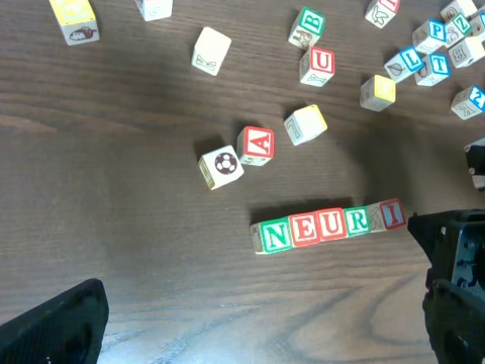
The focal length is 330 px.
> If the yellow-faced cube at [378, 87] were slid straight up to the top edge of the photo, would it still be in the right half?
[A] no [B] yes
B
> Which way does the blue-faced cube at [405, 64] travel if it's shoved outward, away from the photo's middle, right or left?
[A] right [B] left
A
